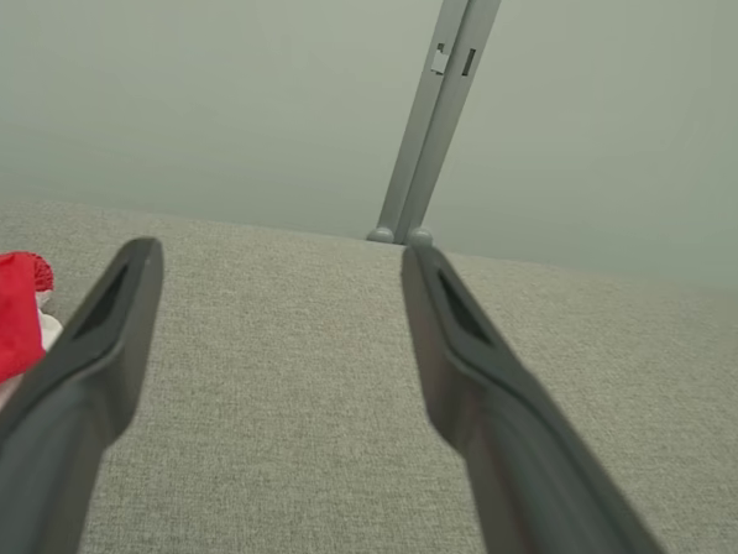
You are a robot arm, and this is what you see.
Determine whether pixel (734, 521) is positioned farther from the camera than pixel (120, 296). Return a boolean. -> True
Compare pixel (674, 92) with pixel (414, 15): which one is closer to the camera? -> Pixel (414, 15).
Say how much deeper pixel (414, 156) sits than pixel (289, 256). No need to be exact. -> 35 centimeters.
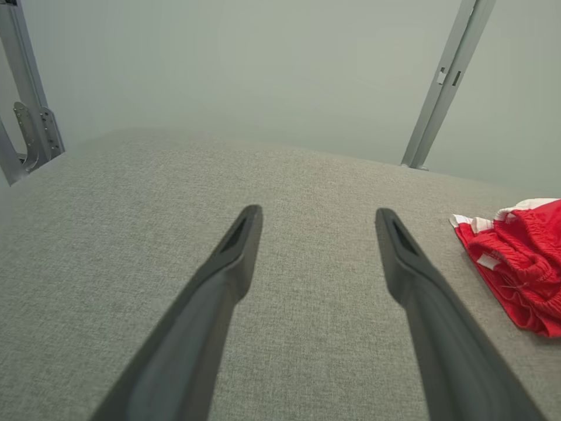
Determine whether pixel (9, 243) is positioned farther from the camera than pixel (219, 174). Return a boolean. -> False
Compare pixel (273, 353) with pixel (243, 105): which one is closer to the camera? -> Pixel (273, 353).
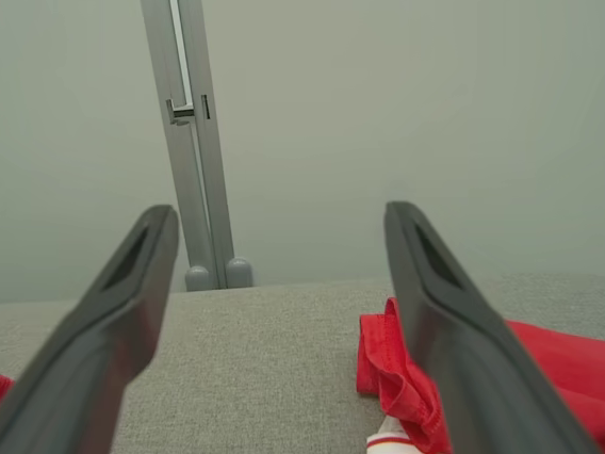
Determine whether pixel (402, 404) is positioned farther from the camera than pixel (490, 336). Return a boolean. -> True
Compare pixel (462, 70) with pixel (362, 239): which one is closer to the camera? -> Pixel (462, 70).
